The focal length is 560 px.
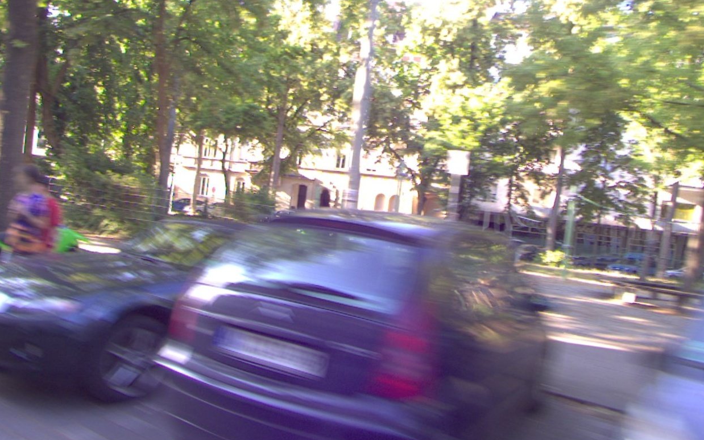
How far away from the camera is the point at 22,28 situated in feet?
29.3

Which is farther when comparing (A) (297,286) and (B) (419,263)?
(A) (297,286)

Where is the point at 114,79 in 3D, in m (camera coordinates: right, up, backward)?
(-9.03, 5.15, -21.87)

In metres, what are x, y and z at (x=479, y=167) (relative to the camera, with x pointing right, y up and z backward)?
(5.24, 2.07, -22.99)

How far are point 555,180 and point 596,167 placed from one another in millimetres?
2675

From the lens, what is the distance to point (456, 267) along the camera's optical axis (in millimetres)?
2901

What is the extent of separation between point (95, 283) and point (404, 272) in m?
2.55

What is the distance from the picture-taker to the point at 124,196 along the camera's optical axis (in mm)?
15321

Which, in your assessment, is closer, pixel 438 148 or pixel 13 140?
pixel 13 140

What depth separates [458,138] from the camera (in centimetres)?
2277

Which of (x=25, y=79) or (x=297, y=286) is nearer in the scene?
(x=297, y=286)

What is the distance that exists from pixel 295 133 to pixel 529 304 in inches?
1550

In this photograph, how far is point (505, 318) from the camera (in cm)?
347

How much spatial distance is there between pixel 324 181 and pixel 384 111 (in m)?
19.8

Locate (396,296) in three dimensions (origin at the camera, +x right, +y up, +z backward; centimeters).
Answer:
(23, -38, -287)

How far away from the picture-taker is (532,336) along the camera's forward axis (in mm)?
3917

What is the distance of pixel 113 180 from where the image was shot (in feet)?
51.2

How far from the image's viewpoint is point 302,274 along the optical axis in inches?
120

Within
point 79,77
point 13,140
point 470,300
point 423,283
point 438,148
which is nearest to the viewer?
point 423,283

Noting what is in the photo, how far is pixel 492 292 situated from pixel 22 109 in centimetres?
843

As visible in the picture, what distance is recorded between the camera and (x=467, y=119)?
24.8m

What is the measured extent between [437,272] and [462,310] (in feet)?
0.90

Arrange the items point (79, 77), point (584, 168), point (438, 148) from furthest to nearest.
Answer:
point (584, 168), point (79, 77), point (438, 148)
